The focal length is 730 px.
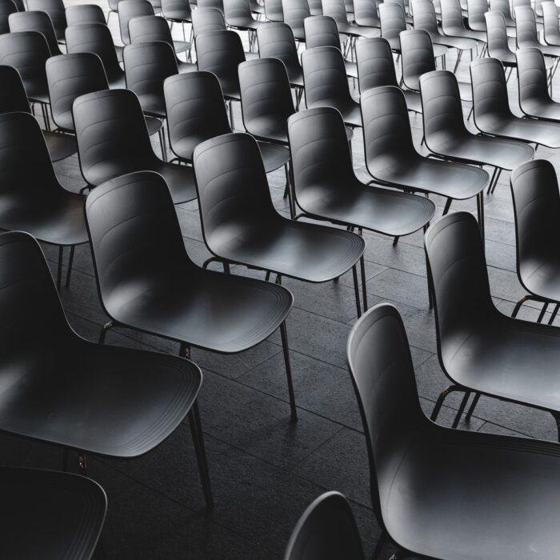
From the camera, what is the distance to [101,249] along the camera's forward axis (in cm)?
275

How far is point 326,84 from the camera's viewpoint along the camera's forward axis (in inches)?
210

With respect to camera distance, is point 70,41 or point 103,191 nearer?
point 103,191

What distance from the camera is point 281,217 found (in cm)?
350

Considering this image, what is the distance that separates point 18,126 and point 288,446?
6.67 feet

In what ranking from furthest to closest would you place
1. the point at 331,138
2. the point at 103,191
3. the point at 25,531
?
the point at 331,138 → the point at 103,191 → the point at 25,531

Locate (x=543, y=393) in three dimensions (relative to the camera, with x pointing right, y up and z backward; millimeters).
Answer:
(847, -364, -2359)

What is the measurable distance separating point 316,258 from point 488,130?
2477mm

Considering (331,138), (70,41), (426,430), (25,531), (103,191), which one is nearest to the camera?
(25,531)

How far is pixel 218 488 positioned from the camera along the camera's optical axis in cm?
263

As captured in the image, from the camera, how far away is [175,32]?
38.7ft

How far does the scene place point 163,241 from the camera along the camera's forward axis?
118 inches

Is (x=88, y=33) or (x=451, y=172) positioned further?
(x=88, y=33)

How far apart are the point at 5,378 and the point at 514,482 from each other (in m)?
1.58

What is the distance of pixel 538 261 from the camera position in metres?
3.17

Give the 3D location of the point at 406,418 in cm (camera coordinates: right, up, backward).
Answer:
(37, -41, -214)

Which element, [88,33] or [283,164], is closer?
[283,164]

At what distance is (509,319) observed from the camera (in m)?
2.74

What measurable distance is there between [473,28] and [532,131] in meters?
4.22

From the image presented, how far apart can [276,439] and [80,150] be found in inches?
78.0

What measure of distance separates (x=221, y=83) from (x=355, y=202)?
2557mm

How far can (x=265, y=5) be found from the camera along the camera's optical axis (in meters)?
8.46

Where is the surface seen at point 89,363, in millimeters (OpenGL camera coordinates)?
(-635, -278, -2445)
